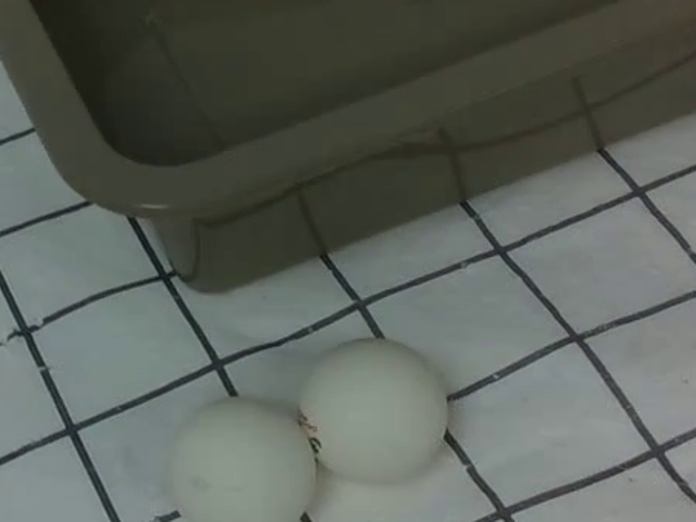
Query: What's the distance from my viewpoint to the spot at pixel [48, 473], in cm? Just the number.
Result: 39.2
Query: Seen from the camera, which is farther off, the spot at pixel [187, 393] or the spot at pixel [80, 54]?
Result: spot at pixel [80, 54]
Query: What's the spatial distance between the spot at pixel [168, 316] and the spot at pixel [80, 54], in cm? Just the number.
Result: 12.0
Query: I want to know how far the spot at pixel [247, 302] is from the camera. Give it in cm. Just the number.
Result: 43.0
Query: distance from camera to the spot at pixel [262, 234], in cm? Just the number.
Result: 40.4
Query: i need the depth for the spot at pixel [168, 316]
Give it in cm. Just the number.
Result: 42.6
